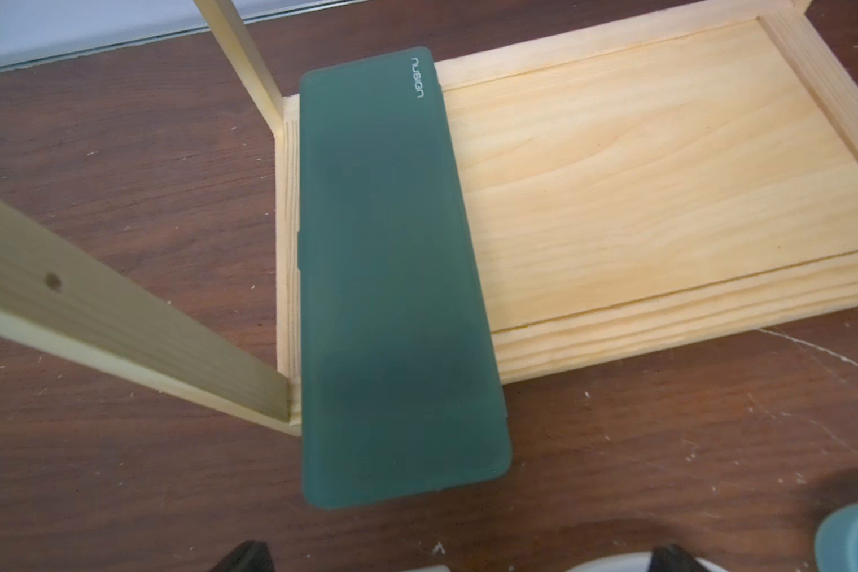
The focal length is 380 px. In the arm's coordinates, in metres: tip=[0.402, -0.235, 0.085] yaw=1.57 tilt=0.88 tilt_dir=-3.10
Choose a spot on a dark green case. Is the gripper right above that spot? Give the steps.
Dark green case: at (406, 430)
Going straight down, the gripper lands at: (469, 528)
Offset right in the image ~ -0.020 m
Offset up in the image ~ 0.031 m
Image right, in the arm's axes = (cos(yaw), sin(yaw)) = (cos(1.57), sin(1.57)) = (0.001, 1.000)
Image up, in the arm's axes = (-sin(yaw), cos(yaw)) = (-1.000, 0.001)
Move = offset right * image right + offset up * image up = -0.020 * (0.001, 1.000) + 0.031 * (-1.000, 0.001) = (-0.031, -0.020) m
Target = tip + move = (0.402, -0.235) + (-0.031, -0.020) = (0.371, -0.255) m
Distance to move = sqrt((-0.031)**2 + (-0.020)**2) = 0.037 m
Lined up (within 0.02 m)? 0.037 >= 0.02, so no
